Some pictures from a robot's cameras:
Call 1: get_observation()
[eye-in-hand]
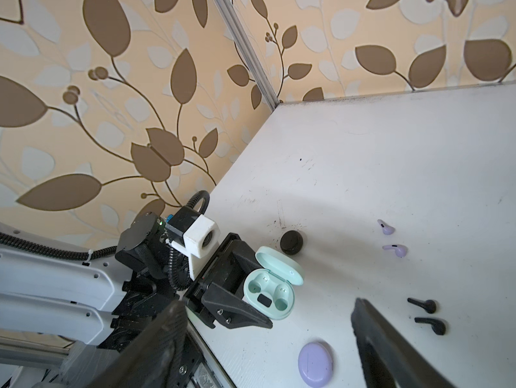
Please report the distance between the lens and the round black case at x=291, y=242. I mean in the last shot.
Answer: Approx. 43.8 centimeters.
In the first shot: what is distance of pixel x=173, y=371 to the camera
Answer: Approx. 8.7 centimeters.
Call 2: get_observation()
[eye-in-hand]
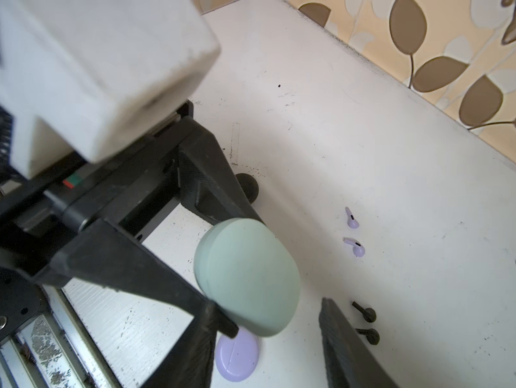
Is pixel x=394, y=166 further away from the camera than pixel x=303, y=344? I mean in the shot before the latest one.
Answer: Yes.
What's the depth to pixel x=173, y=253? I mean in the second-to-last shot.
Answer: Approx. 29.8 centimeters.
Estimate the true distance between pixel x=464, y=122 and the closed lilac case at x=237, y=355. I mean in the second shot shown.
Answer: Approx. 64.3 centimeters.
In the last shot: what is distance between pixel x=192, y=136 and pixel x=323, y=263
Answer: Approx. 26.4 centimeters.
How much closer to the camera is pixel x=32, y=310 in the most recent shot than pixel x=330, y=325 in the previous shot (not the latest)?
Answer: 8.4 centimeters.
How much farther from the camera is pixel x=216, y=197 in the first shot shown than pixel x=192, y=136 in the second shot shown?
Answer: 60.0 centimeters.
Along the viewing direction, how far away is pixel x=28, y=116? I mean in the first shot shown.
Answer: Approx. 50.0 centimeters.
